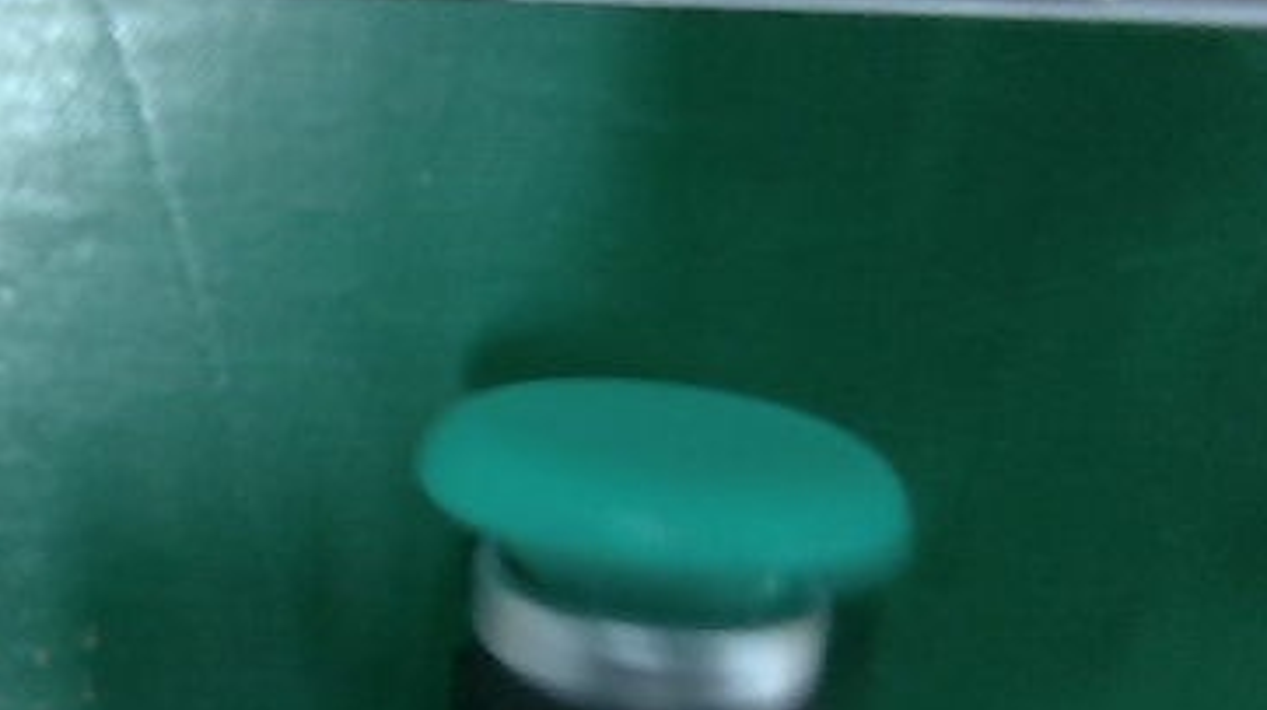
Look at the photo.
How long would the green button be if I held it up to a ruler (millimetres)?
44 millimetres
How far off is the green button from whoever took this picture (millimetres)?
136 millimetres
